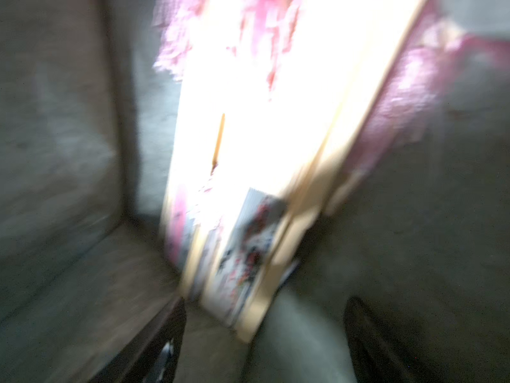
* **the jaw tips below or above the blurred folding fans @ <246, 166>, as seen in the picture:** below
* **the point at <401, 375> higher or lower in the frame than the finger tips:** lower
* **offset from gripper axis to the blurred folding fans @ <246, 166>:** left: 0.010 m, up: 0.051 m
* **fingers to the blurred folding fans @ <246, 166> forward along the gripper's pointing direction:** 0.032 m
